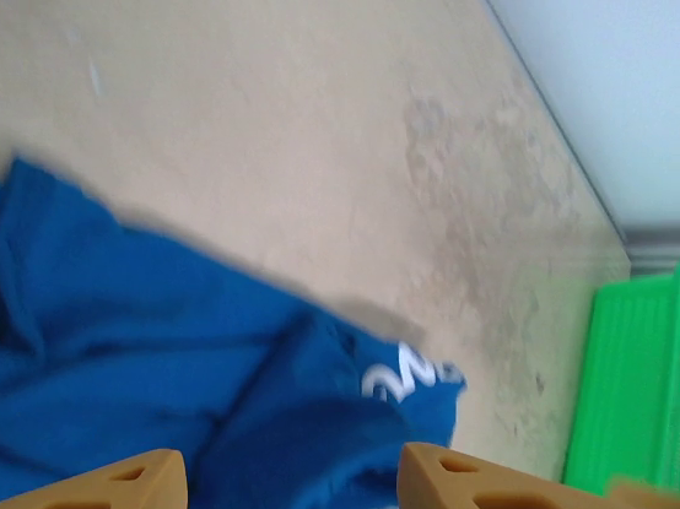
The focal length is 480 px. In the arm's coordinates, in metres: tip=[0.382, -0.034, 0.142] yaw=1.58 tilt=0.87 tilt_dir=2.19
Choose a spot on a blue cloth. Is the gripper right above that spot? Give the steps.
Blue cloth: pixel (71, 342)
Where the gripper would land: (67, 380)
Offset right in the picture ≈ 0.000 m
Offset up in the picture ≈ 0.014 m
Picture right, in the arm's axes = (cos(yaw), sin(yaw)) = (cos(1.58), sin(1.58)) = (-0.009, 1.000)
Picture up, in the arm's axes = (-sin(yaw), cos(yaw)) = (-1.000, -0.009)
Move = offset right × picture right + offset up × picture up = 0.000 × (-0.009, 1.000) + 0.014 × (-1.000, -0.009) = (-0.014, 0.000) m
Goal = tip + move = (0.382, -0.034) + (-0.014, 0.000) = (0.368, -0.034) m
Length of the move = √((-0.014)² + 0.000²) = 0.014 m
Lined up (within 0.02 m)? 0.014 < 0.02, so yes
